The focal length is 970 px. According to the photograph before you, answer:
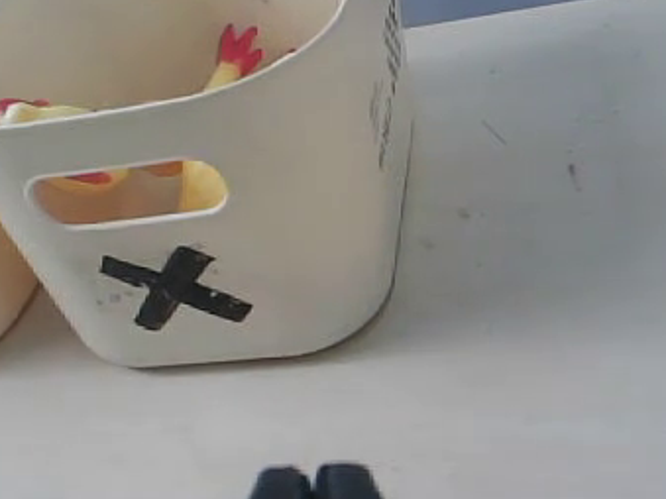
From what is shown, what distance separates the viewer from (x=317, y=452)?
382mm

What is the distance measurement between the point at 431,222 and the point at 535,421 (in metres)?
0.139

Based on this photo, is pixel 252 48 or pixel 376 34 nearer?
pixel 376 34

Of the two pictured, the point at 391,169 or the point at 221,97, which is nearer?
the point at 221,97

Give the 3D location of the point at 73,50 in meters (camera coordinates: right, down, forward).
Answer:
(-0.133, -0.102, 0.499)

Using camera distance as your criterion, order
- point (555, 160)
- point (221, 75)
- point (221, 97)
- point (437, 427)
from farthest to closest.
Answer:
point (221, 75)
point (555, 160)
point (437, 427)
point (221, 97)

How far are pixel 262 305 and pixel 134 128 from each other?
0.322 feet

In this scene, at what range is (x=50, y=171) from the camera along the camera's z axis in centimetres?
35.7

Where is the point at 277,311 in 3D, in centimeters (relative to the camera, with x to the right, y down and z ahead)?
(-2.3, 2.6, 40.2)

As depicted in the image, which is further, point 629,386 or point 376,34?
point 376,34

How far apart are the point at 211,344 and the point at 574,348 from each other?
0.153m

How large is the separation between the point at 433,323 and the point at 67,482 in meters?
0.170

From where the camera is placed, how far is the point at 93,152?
347mm

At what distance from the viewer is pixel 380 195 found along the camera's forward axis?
42.1 centimetres

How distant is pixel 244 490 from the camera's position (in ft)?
1.234

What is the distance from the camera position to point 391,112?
0.465 meters

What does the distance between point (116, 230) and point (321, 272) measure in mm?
83

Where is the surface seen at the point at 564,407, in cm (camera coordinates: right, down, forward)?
(8.8, 6.0, 36.9)

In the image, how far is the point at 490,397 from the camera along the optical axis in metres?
0.382

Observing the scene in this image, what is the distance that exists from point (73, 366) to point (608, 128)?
0.293 m

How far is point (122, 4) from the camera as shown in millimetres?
541

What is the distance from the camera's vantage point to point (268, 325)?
1.337 feet

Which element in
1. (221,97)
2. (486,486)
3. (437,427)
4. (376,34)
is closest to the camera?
(221,97)
